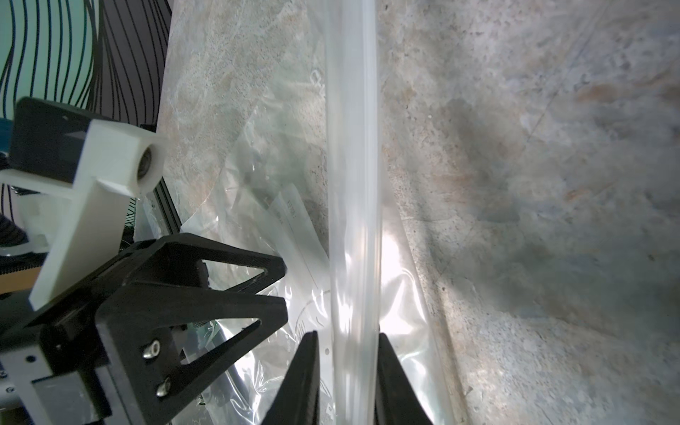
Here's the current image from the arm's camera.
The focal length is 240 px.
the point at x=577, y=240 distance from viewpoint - 0.08 m
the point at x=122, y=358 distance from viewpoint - 0.10 m
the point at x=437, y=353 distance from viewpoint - 0.12 m
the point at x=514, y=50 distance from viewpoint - 0.08 m
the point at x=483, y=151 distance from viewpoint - 0.09 m
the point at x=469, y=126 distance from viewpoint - 0.10 m
